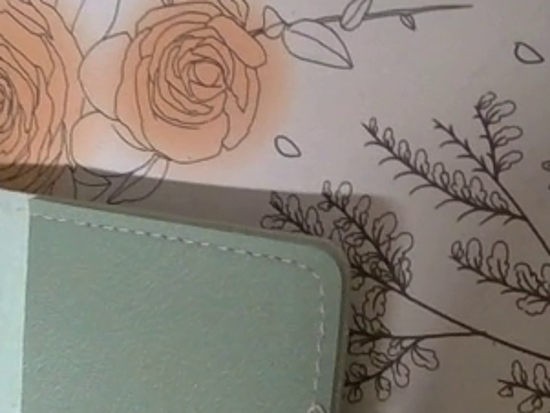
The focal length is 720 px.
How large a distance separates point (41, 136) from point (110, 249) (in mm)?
27

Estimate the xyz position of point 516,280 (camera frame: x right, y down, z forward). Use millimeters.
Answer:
(34, 10, 99)

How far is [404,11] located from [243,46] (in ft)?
0.085

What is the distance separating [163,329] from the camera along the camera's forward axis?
0.382ft

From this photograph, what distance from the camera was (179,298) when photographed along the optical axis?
11.5 centimetres

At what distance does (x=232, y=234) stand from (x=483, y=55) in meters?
0.045

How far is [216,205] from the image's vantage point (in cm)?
11.7

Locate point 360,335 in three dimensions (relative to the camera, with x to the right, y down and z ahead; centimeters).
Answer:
(1.3, 2.0, 10.9)

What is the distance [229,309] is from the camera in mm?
112

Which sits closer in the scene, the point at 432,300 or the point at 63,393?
the point at 432,300

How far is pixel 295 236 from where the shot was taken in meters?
0.111

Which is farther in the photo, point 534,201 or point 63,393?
point 63,393

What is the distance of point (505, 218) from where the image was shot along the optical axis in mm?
99

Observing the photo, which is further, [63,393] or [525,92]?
[63,393]

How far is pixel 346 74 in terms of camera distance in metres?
0.107

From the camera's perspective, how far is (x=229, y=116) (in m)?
0.115

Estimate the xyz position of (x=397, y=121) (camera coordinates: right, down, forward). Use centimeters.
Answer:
(1.8, -1.2, 10.4)

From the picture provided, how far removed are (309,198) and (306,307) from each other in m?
0.017

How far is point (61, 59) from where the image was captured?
128 mm

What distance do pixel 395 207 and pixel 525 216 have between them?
19 millimetres
